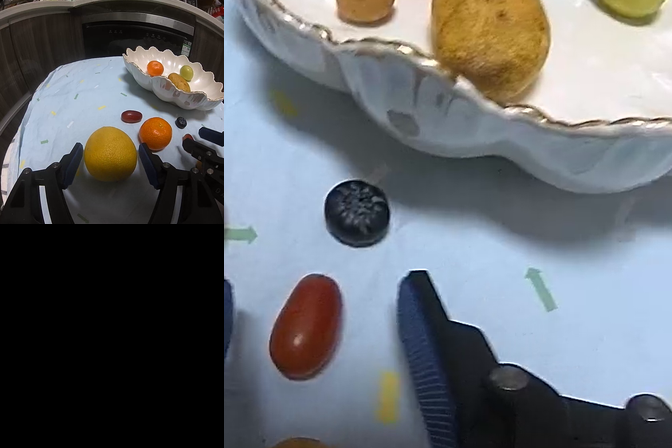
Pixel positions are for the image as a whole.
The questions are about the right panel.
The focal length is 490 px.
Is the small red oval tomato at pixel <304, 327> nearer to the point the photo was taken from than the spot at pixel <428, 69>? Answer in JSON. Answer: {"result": false}
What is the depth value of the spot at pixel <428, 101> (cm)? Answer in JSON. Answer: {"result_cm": 11.5}
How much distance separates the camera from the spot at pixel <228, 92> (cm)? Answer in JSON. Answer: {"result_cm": 18.0}
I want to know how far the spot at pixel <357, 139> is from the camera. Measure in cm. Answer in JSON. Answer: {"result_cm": 18.0}
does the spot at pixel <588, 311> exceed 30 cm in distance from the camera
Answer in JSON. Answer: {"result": false}
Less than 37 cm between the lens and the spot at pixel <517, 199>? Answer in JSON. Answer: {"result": true}
